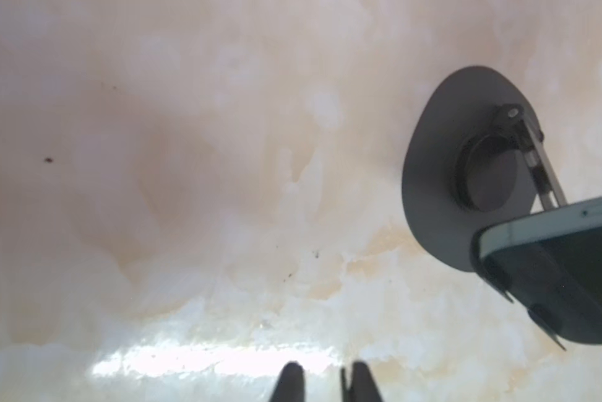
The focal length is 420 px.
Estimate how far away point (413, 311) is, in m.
0.176
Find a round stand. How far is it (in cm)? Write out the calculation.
Pixel: (468, 186)
Edge pixels: (438, 259), (507, 80)
Span in the image = √((507 − 438)² + (259 − 80)²) = 192 px
True span ≈ 8.2 cm
Distance from the camera = focal length × true span ÷ span in the image = 420 × 8.2 ÷ 192 = 17.9 cm
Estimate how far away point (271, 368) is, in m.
0.147
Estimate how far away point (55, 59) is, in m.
0.111
